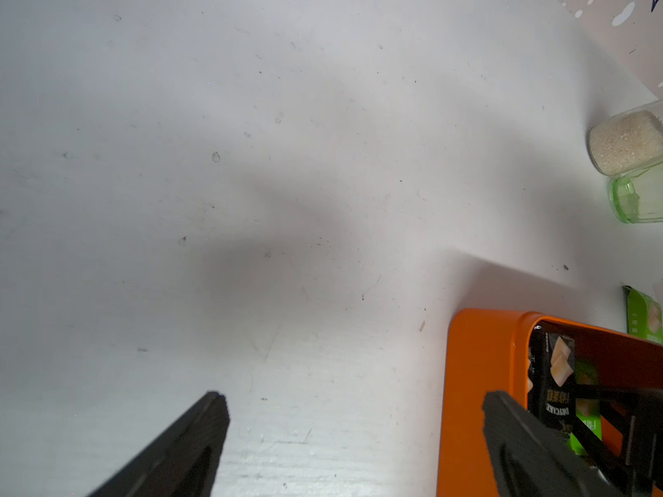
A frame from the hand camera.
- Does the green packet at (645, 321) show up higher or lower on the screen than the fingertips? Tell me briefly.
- The green packet at (645, 321) is higher in the photo.
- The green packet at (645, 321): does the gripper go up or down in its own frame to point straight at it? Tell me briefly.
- The gripper should go down.
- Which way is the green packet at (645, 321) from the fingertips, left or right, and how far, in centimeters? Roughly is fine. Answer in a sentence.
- The left/right displacement of the green packet at (645, 321) relative to the tool tip is 32 centimeters right.
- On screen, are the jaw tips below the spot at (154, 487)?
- No.
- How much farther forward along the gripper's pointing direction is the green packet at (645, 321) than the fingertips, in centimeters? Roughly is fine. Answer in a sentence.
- The forward distance from the fingertips along the tool axis to the green packet at (645, 321) is 17 centimeters.
